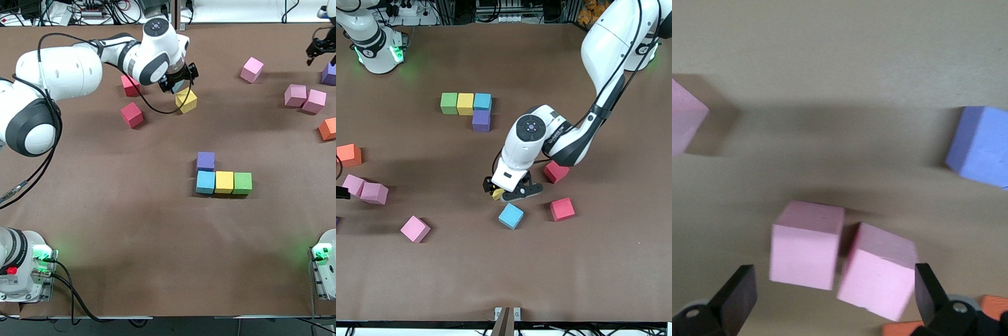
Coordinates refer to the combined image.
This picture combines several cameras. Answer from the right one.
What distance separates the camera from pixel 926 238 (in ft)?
0.96

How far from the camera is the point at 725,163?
12.20 inches

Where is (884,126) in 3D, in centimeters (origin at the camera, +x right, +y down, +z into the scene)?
(4.5, -4.2, 27.4)

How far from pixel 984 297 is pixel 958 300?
0.24 metres

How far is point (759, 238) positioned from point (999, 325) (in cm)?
27.8

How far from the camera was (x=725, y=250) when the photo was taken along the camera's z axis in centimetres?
33.7

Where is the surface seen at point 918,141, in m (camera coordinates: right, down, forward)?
(0.079, -0.027, 0.272)

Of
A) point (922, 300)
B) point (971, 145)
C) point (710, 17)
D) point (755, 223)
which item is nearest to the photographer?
point (922, 300)

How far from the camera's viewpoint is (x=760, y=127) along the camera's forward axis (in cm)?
29.4

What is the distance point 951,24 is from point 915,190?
0.16 metres

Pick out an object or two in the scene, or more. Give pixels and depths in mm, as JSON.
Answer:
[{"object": "purple block", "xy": [1002, 148], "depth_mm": 206}]

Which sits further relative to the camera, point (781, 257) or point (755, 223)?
point (755, 223)

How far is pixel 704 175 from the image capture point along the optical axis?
317 millimetres

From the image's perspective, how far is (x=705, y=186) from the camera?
0.32 metres

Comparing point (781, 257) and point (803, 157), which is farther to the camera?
point (803, 157)

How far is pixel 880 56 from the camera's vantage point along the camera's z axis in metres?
0.26

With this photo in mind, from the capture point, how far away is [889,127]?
0.27m

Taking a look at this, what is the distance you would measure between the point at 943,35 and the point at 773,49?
165 millimetres
